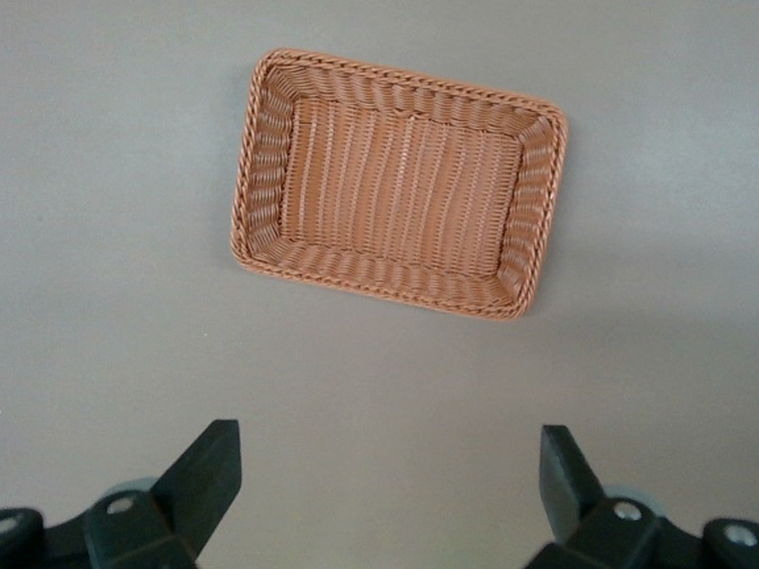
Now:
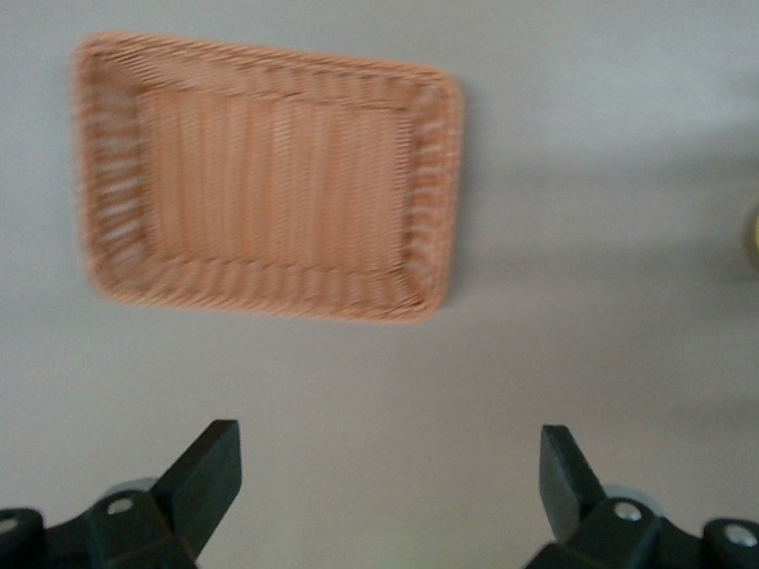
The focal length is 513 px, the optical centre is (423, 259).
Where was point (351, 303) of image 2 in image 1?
[448, 298]
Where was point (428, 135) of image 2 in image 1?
[535, 159]
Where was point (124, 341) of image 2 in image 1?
[242, 310]
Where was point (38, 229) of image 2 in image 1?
[190, 205]
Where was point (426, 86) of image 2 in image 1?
[538, 116]
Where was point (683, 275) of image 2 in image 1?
[749, 312]
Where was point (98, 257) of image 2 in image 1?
[240, 232]
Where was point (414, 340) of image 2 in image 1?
[494, 341]
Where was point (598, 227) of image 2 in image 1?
[673, 258]
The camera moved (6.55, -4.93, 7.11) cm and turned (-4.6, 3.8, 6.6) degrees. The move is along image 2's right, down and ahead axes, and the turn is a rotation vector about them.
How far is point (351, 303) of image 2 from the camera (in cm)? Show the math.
Match in image 1: (448, 298)
Lens distortion: small
With the camera's turn undone = (448, 298) rotated by (4.6, -3.8, -6.6) degrees = (416, 256)
Shift in x = 416 - 351 = 65 px
Pixels from centre = 416 - 423 = -7 px
Depth = (focal length * move right - pixels from centre * move ahead) / shift = (513 * 6.55 - (-7) * 7.11) / 65 = (3360.15 - (-49.77)) / 65 = 3409.92 / 65 = 52.5 cm
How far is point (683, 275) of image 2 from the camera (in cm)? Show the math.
Match in image 1: (749, 312)
Lens distortion: small
With the camera's turn undone = (749, 312) rotated by (4.6, -3.8, -6.6) degrees = (704, 235)
Shift in y = 235 - 275 = -40 px
Pixels from centre = 235 - 259 = -24 px
Depth = (focal length * move down - pixels from centre * move ahead) / shift = (513 * (-4.93) - (-24) * 7.11) / (-40) = (-2529.09 - (-170.64)) / (-40) = -2358.45 / (-40) = 59.0 cm
